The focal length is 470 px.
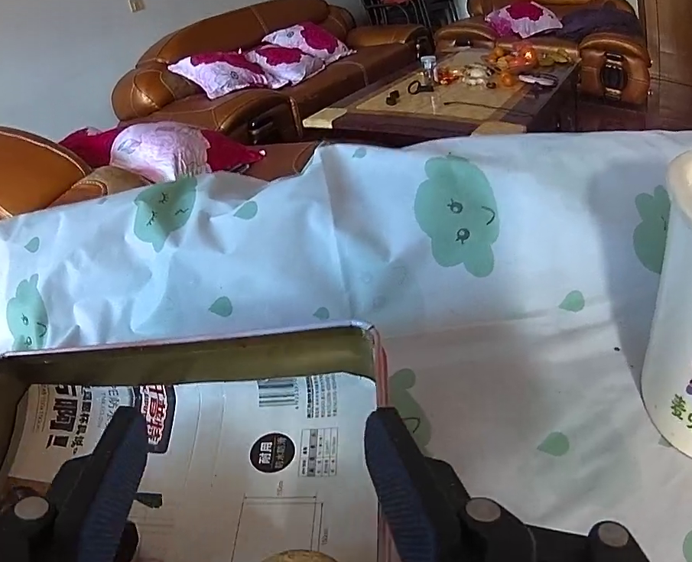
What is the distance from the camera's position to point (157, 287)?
0.259m

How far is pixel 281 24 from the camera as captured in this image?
112.71 inches

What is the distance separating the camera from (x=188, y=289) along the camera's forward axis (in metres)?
0.255

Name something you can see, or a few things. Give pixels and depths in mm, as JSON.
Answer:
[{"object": "tray", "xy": [172, 354], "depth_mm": 192}]

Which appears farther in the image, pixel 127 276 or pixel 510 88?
pixel 510 88

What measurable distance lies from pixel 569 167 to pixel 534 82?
1.692 metres

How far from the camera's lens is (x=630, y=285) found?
0.690 ft

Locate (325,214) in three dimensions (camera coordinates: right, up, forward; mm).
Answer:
(-10, 35, 247)

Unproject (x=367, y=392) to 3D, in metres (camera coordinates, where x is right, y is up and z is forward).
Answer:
(0.010, -0.048, 0.199)

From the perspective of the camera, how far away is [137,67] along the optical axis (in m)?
2.338

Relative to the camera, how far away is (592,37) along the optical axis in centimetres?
247.6

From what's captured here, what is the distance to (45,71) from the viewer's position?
6.427ft

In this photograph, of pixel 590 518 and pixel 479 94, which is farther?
pixel 479 94

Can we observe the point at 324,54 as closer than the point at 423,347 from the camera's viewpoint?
No

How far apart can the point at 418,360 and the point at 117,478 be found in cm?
16.2

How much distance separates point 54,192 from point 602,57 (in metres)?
3.073

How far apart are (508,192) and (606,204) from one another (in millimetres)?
57

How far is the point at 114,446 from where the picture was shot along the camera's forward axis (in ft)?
0.279
